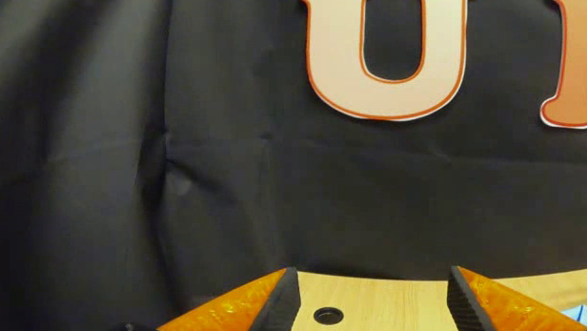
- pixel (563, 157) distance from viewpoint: 0.37 metres
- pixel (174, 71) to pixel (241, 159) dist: 0.23 metres
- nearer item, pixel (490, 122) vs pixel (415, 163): pixel (490, 122)
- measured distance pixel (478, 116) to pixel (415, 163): 0.14 metres
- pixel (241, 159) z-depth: 0.58 metres
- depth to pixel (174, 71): 0.52 metres
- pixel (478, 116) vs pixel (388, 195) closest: pixel (478, 116)
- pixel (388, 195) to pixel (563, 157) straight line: 0.33 metres
